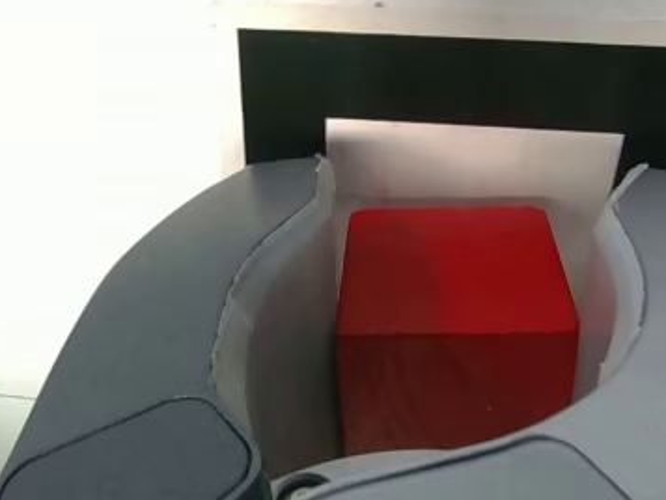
Prompt: What's the camera's distance to point column 413, row 79?
Response: 146 millimeters.

Prompt: What's the camera's distance to point column 34, row 305?
Response: 191 millimeters.

Prompt: What's the camera's distance to point column 562, row 19?
Response: 136 millimeters.

Prompt: What's the camera's distance to point column 631, row 157?
Response: 149 millimeters.

Prompt: What's the camera's distance to point column 247, row 62?
Response: 148 millimeters.

Prompt: What's the camera's distance to point column 166, row 446?
Response: 72 millimeters.

Prompt: Judging from the image, how far is point column 631, row 157 from point column 413, row 79?
Response: 48 millimeters.

